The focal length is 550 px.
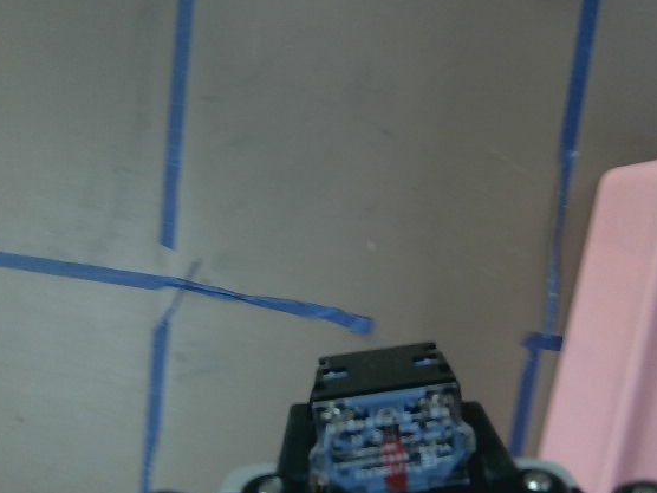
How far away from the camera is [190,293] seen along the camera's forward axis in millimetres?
356

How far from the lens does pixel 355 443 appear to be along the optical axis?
0.399 ft

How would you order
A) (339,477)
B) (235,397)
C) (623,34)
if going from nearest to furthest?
(339,477)
(623,34)
(235,397)

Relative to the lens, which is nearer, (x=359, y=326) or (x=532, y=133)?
(x=532, y=133)

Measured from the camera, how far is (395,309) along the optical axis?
346mm

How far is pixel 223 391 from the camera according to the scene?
0.363 meters

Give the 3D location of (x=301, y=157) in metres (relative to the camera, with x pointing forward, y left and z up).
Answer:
(0.337, 0.016, 0.055)

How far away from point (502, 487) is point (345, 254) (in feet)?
0.775

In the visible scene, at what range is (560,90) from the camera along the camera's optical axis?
318mm

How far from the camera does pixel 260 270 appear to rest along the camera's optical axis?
0.350m

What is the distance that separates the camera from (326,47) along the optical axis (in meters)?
0.327

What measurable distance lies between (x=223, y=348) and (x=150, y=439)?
0.270 feet

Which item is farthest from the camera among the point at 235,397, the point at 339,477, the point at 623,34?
the point at 235,397

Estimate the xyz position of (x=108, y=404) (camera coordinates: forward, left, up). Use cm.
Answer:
(37.1, 14.7, -10.6)

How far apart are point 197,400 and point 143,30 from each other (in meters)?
0.236

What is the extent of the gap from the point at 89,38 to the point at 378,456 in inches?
12.60

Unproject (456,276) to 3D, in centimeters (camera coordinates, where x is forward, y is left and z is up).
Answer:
(33.9, -8.0, -1.8)

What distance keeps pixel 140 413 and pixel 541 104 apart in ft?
1.058

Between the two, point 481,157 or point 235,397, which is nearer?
point 481,157

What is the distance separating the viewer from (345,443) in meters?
0.122

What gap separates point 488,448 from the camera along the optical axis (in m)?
0.129

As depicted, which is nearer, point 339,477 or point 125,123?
point 339,477

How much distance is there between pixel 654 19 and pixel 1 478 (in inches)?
20.15
